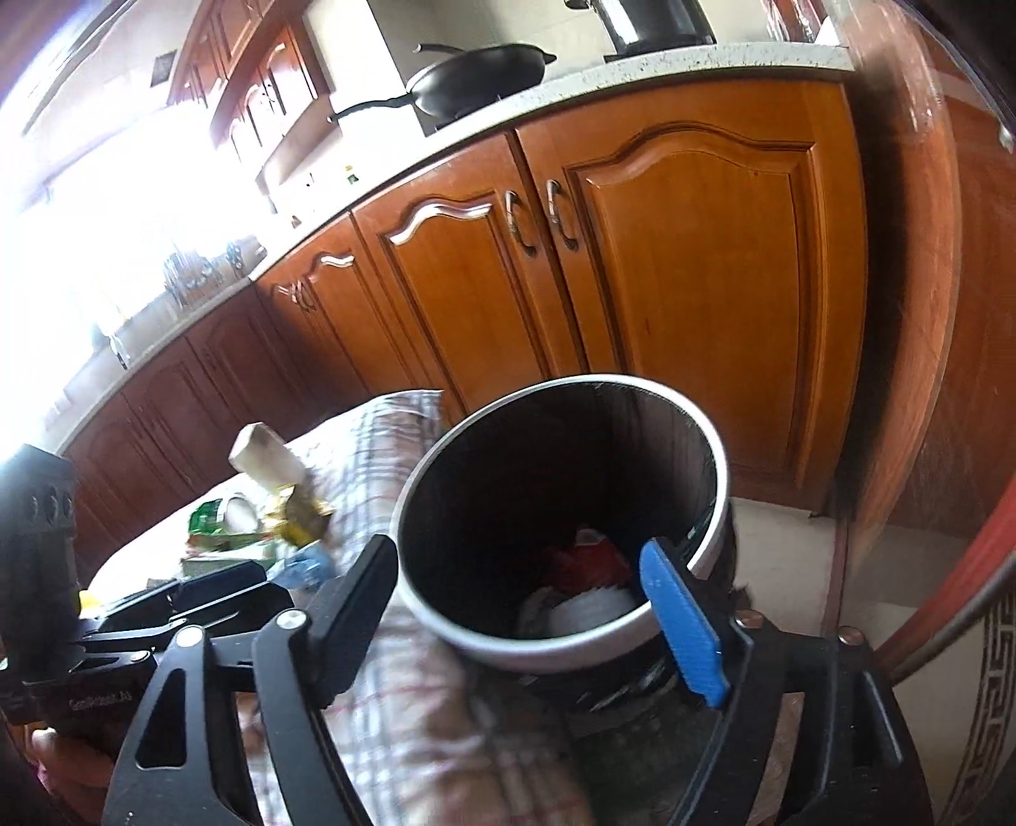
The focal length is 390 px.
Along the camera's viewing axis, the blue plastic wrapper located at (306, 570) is twenty-one centimetres out.
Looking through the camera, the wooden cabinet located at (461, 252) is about sixty-four centimetres away.
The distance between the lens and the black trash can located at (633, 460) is thirty centimetres.
